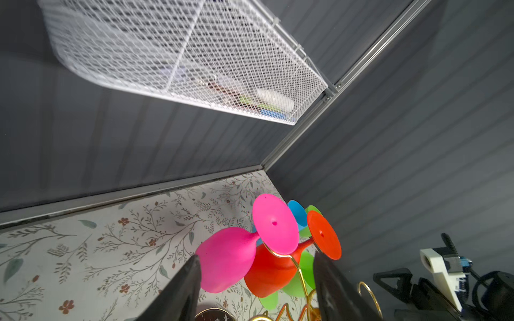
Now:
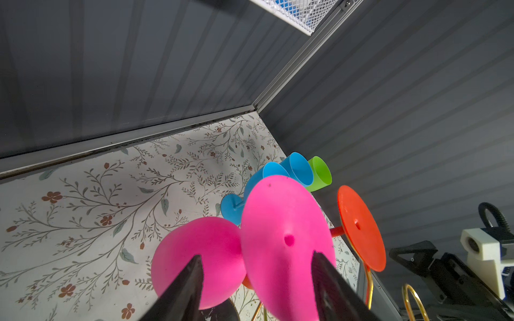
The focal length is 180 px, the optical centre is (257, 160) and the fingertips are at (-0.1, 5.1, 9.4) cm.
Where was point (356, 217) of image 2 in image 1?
[320, 229]
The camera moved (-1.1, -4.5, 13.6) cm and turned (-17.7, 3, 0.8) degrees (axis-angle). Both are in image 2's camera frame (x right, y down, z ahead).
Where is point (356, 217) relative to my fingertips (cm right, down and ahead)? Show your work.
Same point in image 1: (320, 229)
Lens distortion: small
Corrected for the turn = (320, 229) rotated by (17.7, -3, -0.8) degrees = (306, 169)
Disparity in x = 306 - 356 = -50 px
Pixels from centre = 306 - 257 = 49 px
Depth = (focal length * move right - pixels from centre * move ahead) / disparity = (180 * (-1.1) - 49 * 13.6) / (-50) = (-198 - 666.4) / (-50) = -864.4 / (-50) = 17.3 cm
Right of the camera ≈ 9.5 cm
Down from the camera ≈ 5.1 cm
From the fingertips = (right, down, depth) - fingertips = (9.5, 5.1, 17.3) - (-0.1, 5.1, 9.4) = (9.6, 0.0, 7.9) cm
Would closing now pinch that exact spot? no
